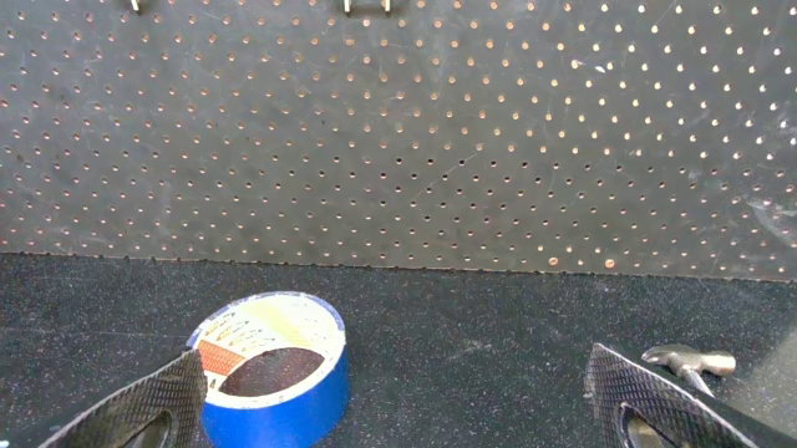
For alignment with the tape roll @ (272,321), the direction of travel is left.
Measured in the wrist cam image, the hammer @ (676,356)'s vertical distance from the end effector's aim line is 14 centimetres down.
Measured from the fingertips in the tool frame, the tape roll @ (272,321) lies 9 centimetres left, 12 centimetres down and 14 centimetres forward.
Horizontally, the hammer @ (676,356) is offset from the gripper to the right.
